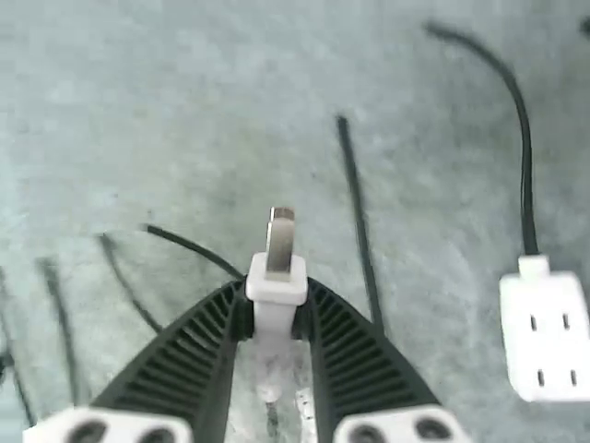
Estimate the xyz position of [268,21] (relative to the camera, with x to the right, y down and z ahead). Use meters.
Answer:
(-0.020, -0.120, 0.250)

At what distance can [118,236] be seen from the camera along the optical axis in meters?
0.29

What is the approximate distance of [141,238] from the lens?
282 mm

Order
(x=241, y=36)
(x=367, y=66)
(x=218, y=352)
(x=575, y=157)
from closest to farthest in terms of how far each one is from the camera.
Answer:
(x=218, y=352), (x=575, y=157), (x=367, y=66), (x=241, y=36)

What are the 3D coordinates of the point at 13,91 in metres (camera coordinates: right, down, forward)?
(-0.236, -0.106, 0.338)

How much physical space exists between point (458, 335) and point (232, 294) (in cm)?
12.9

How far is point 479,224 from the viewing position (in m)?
0.20

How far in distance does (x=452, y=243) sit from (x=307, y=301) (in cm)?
11.0

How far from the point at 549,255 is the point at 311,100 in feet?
0.47

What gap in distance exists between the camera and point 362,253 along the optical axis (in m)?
0.22

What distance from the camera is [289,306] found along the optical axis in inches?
4.69

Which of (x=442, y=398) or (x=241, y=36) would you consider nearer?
(x=442, y=398)

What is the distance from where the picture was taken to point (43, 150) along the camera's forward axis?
32.2cm

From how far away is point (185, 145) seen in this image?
0.27 m

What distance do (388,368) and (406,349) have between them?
12.8 cm

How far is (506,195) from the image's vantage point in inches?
7.71

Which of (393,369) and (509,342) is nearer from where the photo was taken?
(393,369)

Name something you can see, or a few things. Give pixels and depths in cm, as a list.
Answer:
- socket [547, 337]: 18.1 cm
